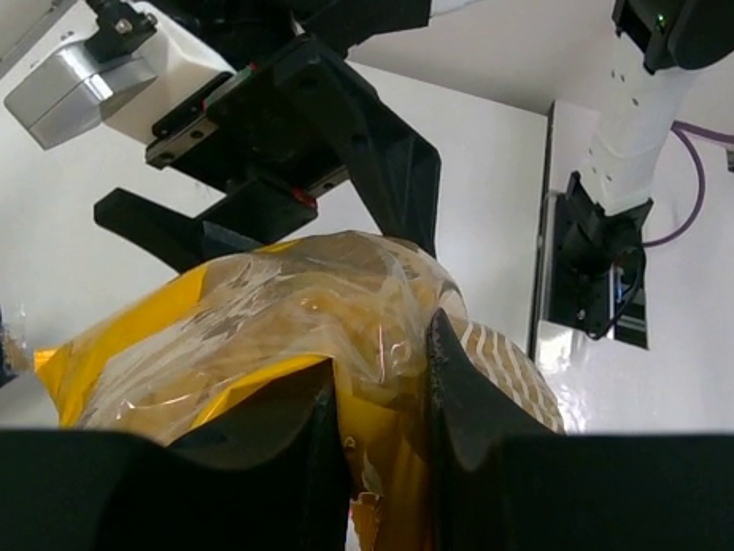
Question: How much distance separates the camera from the spot at pixel column 671, row 362?
Answer: 0.687 m

Question: How much distance separates the camera from the spot at pixel column 528, row 307?
Answer: 0.712 m

Question: How much distance separates the camera from the spot at pixel column 715, row 393?
Answer: 0.672 m

Question: How much distance separates the camera from the spot at pixel column 315, row 151?
Answer: 0.318 m

